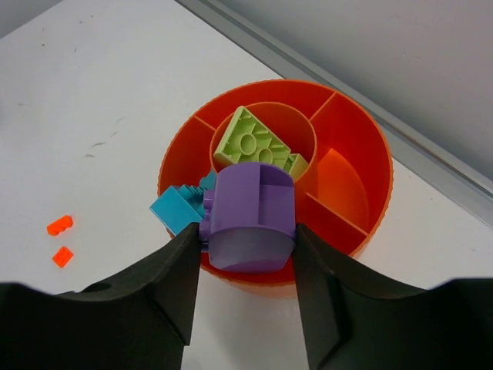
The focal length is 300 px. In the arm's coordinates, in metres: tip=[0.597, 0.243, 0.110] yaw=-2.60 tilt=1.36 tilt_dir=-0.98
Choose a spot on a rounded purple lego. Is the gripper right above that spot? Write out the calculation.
Rounded purple lego: pixel (253, 208)
Spot straight below the gripper: (246, 232)
Error right in the picture ≈ 0.008 m
Error up in the picture ≈ 0.001 m
Picture right, in the arm's axes = (cos(yaw), sin(yaw)) = (cos(-2.60), sin(-2.60)) = (-0.857, -0.516)
Picture up, in the arm's axes = (-sin(yaw), cos(yaw)) = (0.516, -0.857)
Move = error right × picture right + error up × picture up = 0.008 × (-0.857, -0.516) + 0.001 × (0.516, -0.857) = (-0.006, -0.005) m
Goal = tip + move = (0.597, 0.243) + (-0.006, -0.005) = (0.591, 0.238) m
Distance to move = √((-0.006)² + (-0.005)²) = 0.008 m
Lined up (within 0.02 m)? 0.008 < 0.02, so yes
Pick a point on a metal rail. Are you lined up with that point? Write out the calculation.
Metal rail: pixel (430, 161)
Spot straight below the gripper: (246, 232)
Error right in the picture ≈ 0.156 m
Error up in the picture ≈ 0.109 m
Picture right, in the arm's axes = (cos(yaw), sin(yaw)) = (cos(-2.60), sin(-2.60)) = (-0.857, -0.516)
Picture up, in the arm's axes = (-sin(yaw), cos(yaw)) = (0.516, -0.857)
Move = error right × picture right + error up × picture up = 0.156 × (-0.857, -0.516) + 0.109 × (0.516, -0.857) = (-0.077, -0.174) m
Goal = tip + move = (0.597, 0.243) + (-0.077, -0.174) = (0.520, 0.069) m
Distance to move = √((-0.077)² + (-0.174)²) = 0.190 m
Lined up (within 0.02 m)? 0.190 ≥ 0.02, so no
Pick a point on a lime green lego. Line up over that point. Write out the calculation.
Lime green lego: pixel (256, 146)
Spot straight below the gripper: (246, 232)
Error right in the picture ≈ 0.004 m
Error up in the picture ≈ 0.058 m
Picture right, in the arm's axes = (cos(yaw), sin(yaw)) = (cos(-2.60), sin(-2.60)) = (-0.857, -0.516)
Picture up, in the arm's axes = (-sin(yaw), cos(yaw)) = (0.516, -0.857)
Move = error right × picture right + error up × picture up = 0.004 × (-0.857, -0.516) + 0.058 × (0.516, -0.857) = (0.027, -0.052) m
Goal = tip + move = (0.597, 0.243) + (0.027, -0.052) = (0.624, 0.191) m
Distance to move = √(0.027² + (-0.052)²) = 0.059 m
Lined up already (within 0.02 m)? 0.059 ≥ 0.02, so no
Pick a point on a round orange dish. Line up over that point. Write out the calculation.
Round orange dish: pixel (370, 139)
Spot straight below the gripper: (246, 232)
Error right in the picture ≈ 0.078 m
Error up in the picture ≈ 0.075 m
Picture right, in the arm's axes = (cos(yaw), sin(yaw)) = (cos(-2.60), sin(-2.60)) = (-0.857, -0.516)
Picture up, in the arm's axes = (-sin(yaw), cos(yaw)) = (0.516, -0.857)
Move = error right × picture right + error up × picture up = 0.078 × (-0.857, -0.516) + 0.075 × (0.516, -0.857) = (-0.028, -0.105) m
Goal = tip + move = (0.597, 0.243) + (-0.028, -0.105) = (0.569, 0.138) m
Distance to move = √((-0.028)² + (-0.105)²) = 0.109 m
Lined up already (within 0.02 m)? 0.109 ≥ 0.02, so no
